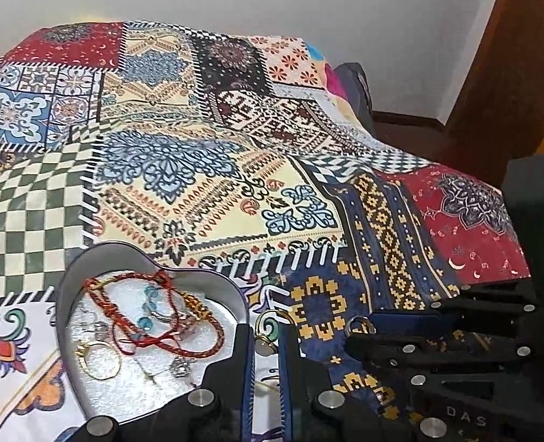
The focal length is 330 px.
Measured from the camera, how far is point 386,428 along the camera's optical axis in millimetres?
64

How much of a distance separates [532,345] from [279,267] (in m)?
0.152

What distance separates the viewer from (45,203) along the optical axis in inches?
7.40

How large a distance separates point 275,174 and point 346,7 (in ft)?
4.887

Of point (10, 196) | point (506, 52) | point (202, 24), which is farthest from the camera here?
point (506, 52)

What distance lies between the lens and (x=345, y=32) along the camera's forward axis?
4.664 ft

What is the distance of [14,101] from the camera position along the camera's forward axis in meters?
0.363

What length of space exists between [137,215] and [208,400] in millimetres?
157

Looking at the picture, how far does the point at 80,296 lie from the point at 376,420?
146mm

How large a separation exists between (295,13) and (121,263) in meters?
1.495

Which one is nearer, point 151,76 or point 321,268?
point 321,268

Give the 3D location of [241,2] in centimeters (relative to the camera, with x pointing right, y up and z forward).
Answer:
(-12.6, 93.4, 117.5)

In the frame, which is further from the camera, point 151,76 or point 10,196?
point 151,76

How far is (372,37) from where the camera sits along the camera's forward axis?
148.0 centimetres

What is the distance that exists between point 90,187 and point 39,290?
0.078 m

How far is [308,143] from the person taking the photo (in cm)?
49.0

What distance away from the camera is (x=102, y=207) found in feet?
0.667

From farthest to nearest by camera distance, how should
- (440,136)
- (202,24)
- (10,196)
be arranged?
(440,136) → (202,24) → (10,196)

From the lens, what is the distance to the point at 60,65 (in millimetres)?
440

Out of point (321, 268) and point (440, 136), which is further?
point (440, 136)

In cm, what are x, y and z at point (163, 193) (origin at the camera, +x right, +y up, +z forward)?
(-7.4, 1.9, 21.6)

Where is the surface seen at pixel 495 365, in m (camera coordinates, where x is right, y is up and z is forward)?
(0.097, -0.059, 0.107)

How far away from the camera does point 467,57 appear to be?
1.670 meters
